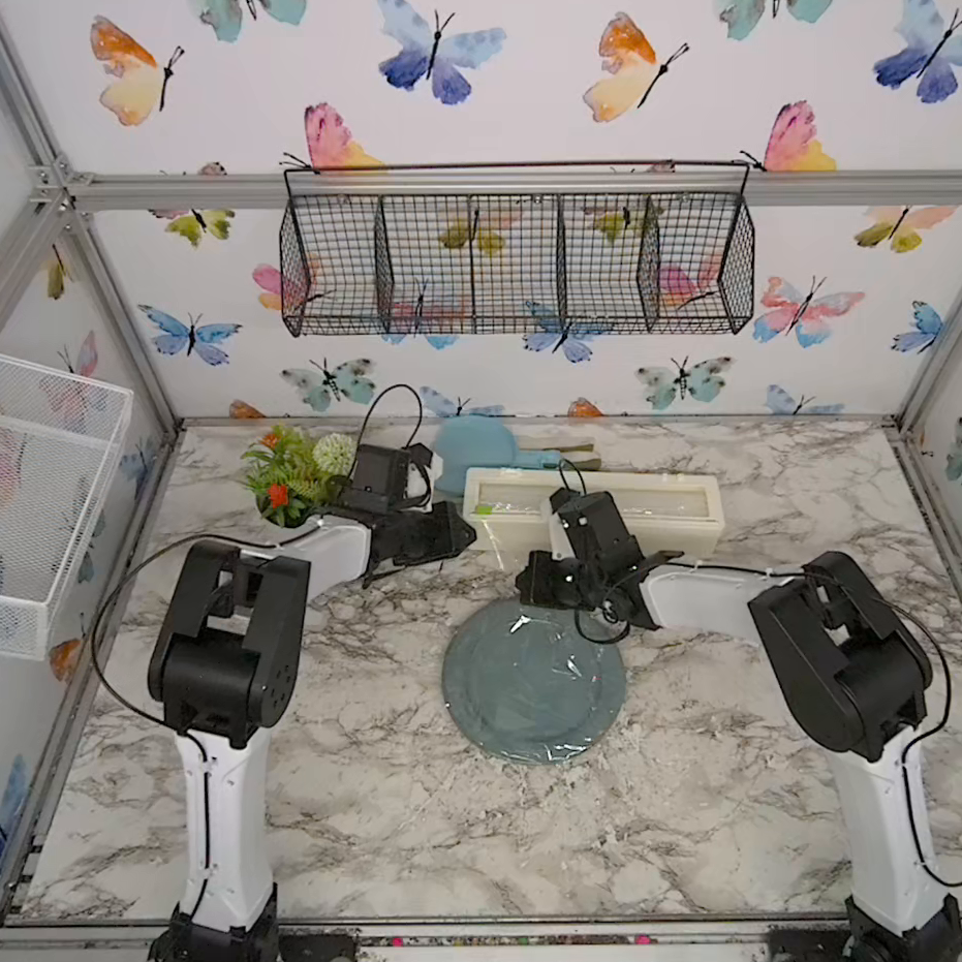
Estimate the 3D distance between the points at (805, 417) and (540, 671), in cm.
64.1
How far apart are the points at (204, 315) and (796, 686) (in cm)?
93.2
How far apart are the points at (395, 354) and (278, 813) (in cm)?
65.2
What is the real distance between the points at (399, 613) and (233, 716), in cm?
46.0
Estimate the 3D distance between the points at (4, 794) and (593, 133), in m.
1.020
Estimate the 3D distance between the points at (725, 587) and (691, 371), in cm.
62.4
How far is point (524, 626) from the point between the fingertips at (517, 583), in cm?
7.2
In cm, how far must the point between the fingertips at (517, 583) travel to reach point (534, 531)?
7.3
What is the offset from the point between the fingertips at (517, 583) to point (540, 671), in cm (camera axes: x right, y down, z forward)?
2.7, 9.6, -8.8
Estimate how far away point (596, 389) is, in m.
1.232
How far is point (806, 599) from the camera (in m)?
0.617
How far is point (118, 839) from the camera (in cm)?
83.7
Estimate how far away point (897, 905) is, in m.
0.632
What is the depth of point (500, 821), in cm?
84.9
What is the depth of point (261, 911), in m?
0.663
